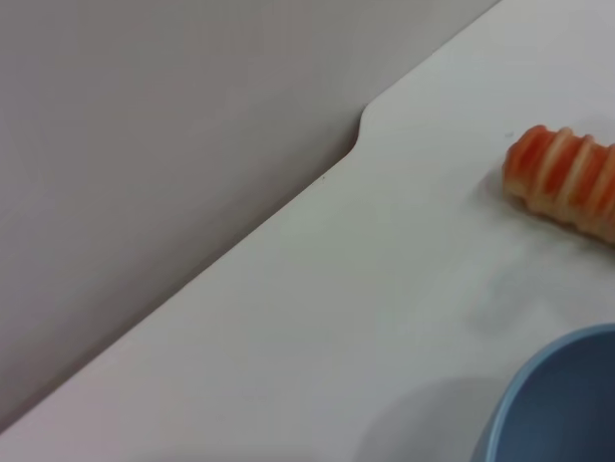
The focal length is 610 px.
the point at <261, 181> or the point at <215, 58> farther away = The point at <261, 181>
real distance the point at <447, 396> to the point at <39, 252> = 21.0 centimetres
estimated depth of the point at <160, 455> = 28.7 centimetres
